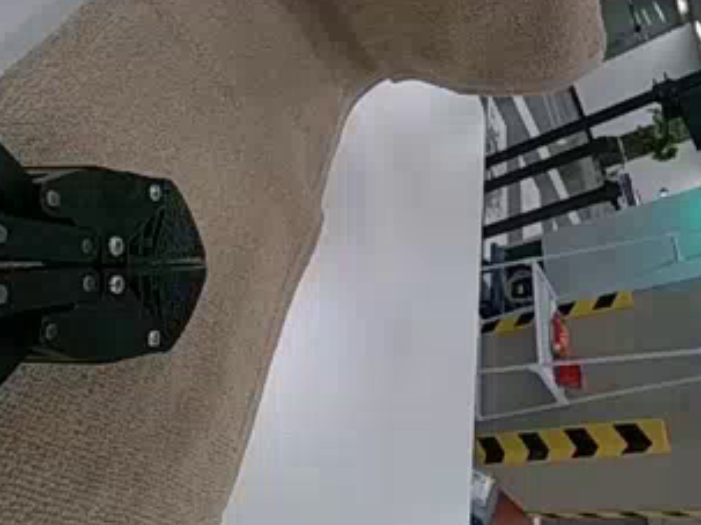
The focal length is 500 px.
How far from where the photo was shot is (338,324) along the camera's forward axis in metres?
0.337

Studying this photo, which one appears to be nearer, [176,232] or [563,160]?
[176,232]

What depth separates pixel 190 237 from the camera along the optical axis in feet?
0.618

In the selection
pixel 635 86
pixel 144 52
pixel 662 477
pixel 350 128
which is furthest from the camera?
pixel 635 86

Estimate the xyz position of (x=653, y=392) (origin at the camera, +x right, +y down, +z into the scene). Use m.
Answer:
(1.173, 0.502, 1.881)

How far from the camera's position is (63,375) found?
0.179 metres

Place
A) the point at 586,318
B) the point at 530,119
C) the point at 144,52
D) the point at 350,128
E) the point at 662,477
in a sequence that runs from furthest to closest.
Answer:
the point at 530,119 → the point at 586,318 → the point at 662,477 → the point at 350,128 → the point at 144,52

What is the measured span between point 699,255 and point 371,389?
226.7 cm

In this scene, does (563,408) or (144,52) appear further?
(563,408)

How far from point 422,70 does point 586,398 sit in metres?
1.990

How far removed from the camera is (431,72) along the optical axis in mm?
312

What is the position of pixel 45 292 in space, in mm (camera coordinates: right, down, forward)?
(-76, 8, 128)

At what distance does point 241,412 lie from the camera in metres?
0.236

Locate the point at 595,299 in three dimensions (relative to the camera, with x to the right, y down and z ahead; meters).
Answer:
(1.150, 0.174, 2.298)

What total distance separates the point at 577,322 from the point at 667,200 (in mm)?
819

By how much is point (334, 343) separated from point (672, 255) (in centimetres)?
236.0

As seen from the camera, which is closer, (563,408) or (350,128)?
(350,128)

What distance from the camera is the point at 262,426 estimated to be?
0.261m

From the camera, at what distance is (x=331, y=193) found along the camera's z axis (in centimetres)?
37.8

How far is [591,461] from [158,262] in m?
2.258

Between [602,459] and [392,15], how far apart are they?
2165mm

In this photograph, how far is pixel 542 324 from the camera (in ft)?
6.542

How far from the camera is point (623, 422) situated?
189.0cm
